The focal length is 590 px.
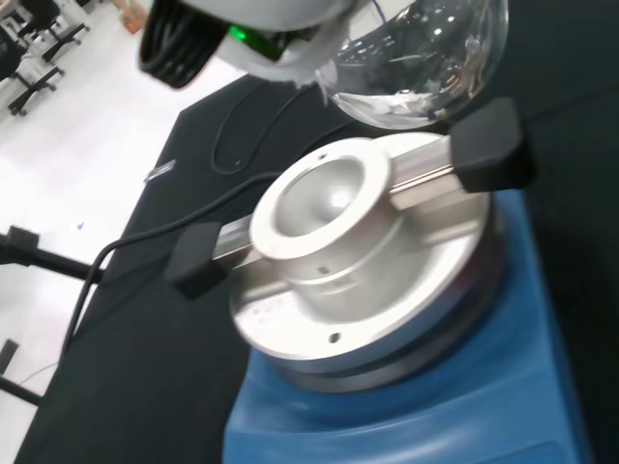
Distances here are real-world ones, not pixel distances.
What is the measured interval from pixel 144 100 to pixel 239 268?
3.95 meters

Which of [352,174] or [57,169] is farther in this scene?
[57,169]

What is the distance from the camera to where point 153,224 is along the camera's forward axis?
0.67 metres

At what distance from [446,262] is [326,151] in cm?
9.5

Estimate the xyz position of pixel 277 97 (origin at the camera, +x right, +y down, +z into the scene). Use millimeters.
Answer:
(-42, -164, 714)

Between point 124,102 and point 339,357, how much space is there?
4.29 meters

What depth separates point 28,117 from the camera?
550.4 centimetres

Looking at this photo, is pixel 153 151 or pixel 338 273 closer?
pixel 338 273

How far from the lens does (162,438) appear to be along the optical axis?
16.47 inches

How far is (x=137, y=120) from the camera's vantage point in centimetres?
376.3

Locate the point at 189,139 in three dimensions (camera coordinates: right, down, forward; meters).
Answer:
(-0.163, -0.124, 0.784)

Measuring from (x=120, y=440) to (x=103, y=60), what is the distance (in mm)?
5632

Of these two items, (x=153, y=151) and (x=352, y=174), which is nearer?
(x=352, y=174)

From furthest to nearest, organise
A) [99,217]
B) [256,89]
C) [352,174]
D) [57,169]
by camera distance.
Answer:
[57,169], [99,217], [256,89], [352,174]

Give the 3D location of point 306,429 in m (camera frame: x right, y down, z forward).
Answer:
(-0.003, 0.089, 0.266)

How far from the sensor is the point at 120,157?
11.411 feet

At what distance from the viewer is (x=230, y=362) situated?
0.43 m

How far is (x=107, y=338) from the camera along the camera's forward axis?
0.55 meters

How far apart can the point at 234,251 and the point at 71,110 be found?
5.09m

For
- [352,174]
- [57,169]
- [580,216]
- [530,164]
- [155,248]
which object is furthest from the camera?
[57,169]

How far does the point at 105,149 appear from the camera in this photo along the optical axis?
372.3 cm

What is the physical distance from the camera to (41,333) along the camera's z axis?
2.54m

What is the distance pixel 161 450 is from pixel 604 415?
0.28m
